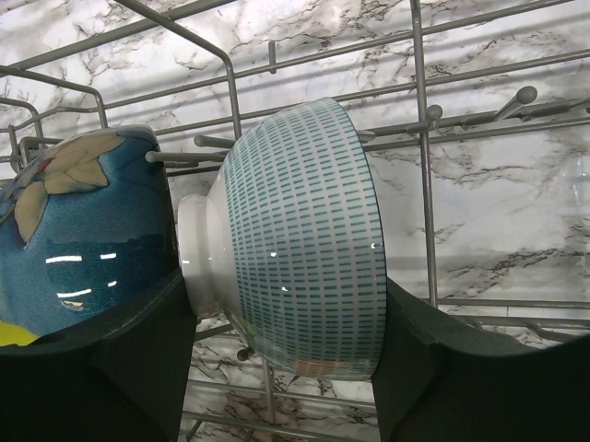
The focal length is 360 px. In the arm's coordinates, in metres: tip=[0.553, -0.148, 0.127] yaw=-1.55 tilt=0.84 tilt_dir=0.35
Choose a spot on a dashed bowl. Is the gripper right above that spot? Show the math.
Dashed bowl: at (304, 239)
Spot straight below the gripper: (281, 271)
Offset right in the picture ≈ 0.022 m
Offset up in the picture ≈ 0.020 m
Picture right, in the arm's axes = (cos(yaw), sin(yaw)) = (cos(-1.55), sin(-1.55)) = (0.021, -1.000)
Picture up, in the arm's axes = (-sin(yaw), cos(yaw)) = (1.000, 0.021)
Move = offset right · picture right + offset up · picture up = 0.022 · (0.021, -1.000) + 0.020 · (1.000, 0.021) = (0.020, -0.022) m
Target = tip + move = (0.553, -0.148) + (0.020, -0.022) = (0.573, -0.170) m
Length of the move = √(0.020² + (-0.022)²) = 0.030 m
Lined up (within 0.02 m)? 0.030 ≥ 0.02, so no
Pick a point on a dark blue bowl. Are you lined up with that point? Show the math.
Dark blue bowl: at (83, 239)
Spot straight below the gripper: (281, 271)
Offset right in the picture ≈ -0.066 m
Offset up in the picture ≈ 0.015 m
Picture right, in the arm's axes = (cos(yaw), sin(yaw)) = (cos(-1.55), sin(-1.55)) = (0.021, -1.000)
Picture up, in the arm's axes = (-sin(yaw), cos(yaw)) = (1.000, 0.021)
Move = offset right · picture right + offset up · picture up = -0.066 · (0.021, -1.000) + 0.015 · (1.000, 0.021) = (0.014, 0.066) m
Target = tip + move = (0.553, -0.148) + (0.014, 0.066) = (0.567, -0.082) m
Length of the move = √(0.014² + 0.066²) = 0.067 m
Lined up (within 0.02 m)? 0.067 ≥ 0.02, so no
